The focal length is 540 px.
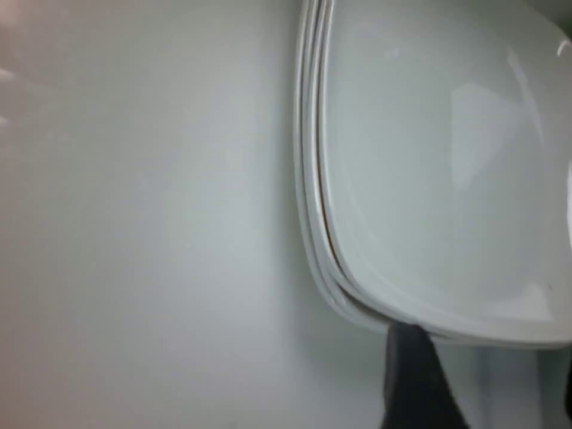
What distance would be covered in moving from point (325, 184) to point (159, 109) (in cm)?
8.0

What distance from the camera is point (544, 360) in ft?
1.205

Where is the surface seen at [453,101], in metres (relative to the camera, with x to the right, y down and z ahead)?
(0.100, -0.068, 0.322)

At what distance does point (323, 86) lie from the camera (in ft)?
0.829

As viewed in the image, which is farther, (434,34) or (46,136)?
(434,34)

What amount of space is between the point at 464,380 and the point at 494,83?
0.191 meters

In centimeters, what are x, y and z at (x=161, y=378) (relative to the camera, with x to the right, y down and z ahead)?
(-5.0, 6.6, 22.0)

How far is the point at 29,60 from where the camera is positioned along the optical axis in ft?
0.698

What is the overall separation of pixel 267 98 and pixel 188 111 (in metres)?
0.047

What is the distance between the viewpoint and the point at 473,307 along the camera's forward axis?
0.294 m

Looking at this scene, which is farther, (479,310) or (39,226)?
(479,310)

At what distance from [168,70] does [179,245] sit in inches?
3.14

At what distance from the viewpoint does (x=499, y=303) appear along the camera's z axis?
0.308 metres

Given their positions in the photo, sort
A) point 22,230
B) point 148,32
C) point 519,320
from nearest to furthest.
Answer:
point 22,230, point 148,32, point 519,320

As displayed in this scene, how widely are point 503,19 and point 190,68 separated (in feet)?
0.702

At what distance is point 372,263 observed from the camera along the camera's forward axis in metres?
0.248

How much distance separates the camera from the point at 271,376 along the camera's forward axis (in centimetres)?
24.8

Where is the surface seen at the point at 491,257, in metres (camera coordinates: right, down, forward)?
(0.121, 0.025, 0.314)

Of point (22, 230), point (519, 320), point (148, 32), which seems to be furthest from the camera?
point (519, 320)

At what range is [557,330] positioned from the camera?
0.319m

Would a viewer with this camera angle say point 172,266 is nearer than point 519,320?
Yes

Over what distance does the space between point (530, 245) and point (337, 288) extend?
17.0 cm

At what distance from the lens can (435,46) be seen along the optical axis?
12.59 inches
